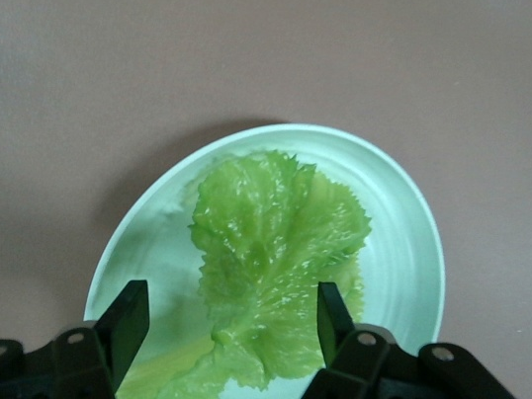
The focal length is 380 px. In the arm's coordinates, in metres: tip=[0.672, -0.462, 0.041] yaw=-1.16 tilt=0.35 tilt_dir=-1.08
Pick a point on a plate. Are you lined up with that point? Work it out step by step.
Plate: at (401, 263)
Spot straight below the gripper: (231, 310)
Offset right in the image ≈ 0.112 m
Offset up in the image ≈ -0.001 m
Image right, in the arm's axes = (cos(yaw), sin(yaw)) = (cos(-1.16), sin(-1.16)) = (0.399, -0.917)
Image up, in the arm's axes = (-sin(yaw), cos(yaw)) = (0.917, 0.399)
Move = offset right × image right + offset up × image up = 0.112 × (0.399, -0.917) + (-0.001) × (0.917, 0.399) = (0.044, -0.103) m
Goal = tip + move = (0.672, -0.462) + (0.044, -0.103) = (0.716, -0.565) m
Distance to move = √(0.044² + (-0.103)²) = 0.112 m
Lined up (within 0.02 m)? 0.112 ≥ 0.02, so no
